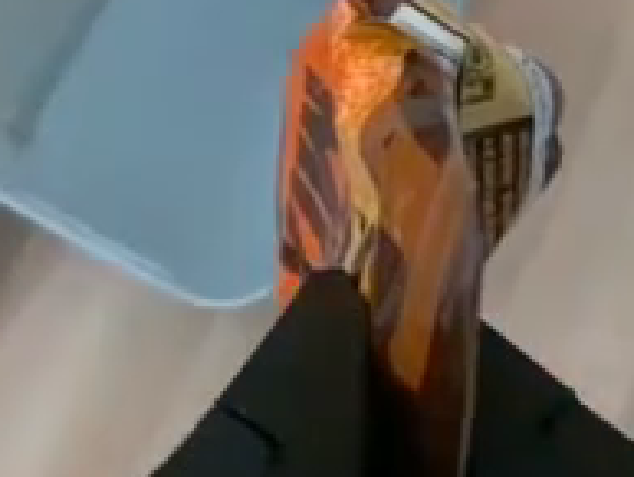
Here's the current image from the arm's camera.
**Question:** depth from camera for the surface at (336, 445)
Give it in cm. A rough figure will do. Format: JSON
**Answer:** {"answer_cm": 7}

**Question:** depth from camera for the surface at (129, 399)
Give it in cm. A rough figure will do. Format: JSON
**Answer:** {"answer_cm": 36}

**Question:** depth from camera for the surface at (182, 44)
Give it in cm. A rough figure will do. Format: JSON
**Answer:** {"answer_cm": 38}

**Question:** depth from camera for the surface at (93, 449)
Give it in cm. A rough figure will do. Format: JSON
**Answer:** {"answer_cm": 36}

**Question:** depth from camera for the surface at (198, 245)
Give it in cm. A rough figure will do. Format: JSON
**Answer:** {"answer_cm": 37}

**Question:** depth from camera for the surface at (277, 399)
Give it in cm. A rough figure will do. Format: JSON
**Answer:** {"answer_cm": 8}

